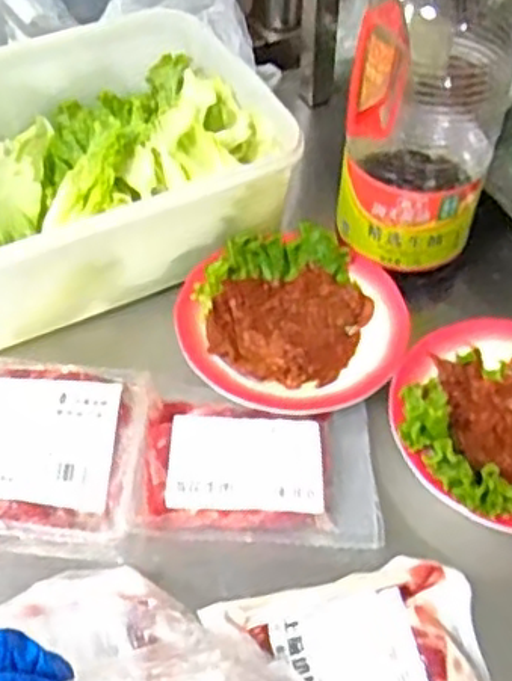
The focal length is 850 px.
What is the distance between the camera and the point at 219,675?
413mm

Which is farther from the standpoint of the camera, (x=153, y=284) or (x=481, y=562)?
(x=153, y=284)

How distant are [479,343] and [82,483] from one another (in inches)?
11.64

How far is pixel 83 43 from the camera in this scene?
0.708 metres

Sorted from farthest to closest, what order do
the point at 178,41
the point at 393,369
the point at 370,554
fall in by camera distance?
the point at 178,41 > the point at 393,369 > the point at 370,554

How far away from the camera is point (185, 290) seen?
0.632 metres

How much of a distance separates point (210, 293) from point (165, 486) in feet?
0.511

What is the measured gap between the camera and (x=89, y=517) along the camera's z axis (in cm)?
53.6

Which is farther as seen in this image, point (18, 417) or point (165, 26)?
point (165, 26)

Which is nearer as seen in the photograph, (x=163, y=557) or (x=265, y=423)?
(x=163, y=557)

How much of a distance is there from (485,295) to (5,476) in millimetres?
399

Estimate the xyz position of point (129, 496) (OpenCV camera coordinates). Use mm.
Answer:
(-81, 99, 545)

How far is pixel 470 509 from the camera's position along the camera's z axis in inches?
20.85

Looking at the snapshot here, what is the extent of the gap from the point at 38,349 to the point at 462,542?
0.324m

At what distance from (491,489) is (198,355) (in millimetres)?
216

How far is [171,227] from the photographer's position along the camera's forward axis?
24.04 inches

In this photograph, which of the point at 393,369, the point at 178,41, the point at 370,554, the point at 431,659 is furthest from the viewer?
the point at 178,41

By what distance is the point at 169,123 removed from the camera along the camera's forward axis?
0.654 m

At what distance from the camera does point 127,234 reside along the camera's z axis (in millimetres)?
591

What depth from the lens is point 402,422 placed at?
0.565m

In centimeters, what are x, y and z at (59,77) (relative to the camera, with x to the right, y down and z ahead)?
(-16.8, -22.4, 71.4)

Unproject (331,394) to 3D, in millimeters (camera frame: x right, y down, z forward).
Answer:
(52, 37, 589)

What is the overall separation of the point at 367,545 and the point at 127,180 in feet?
1.090
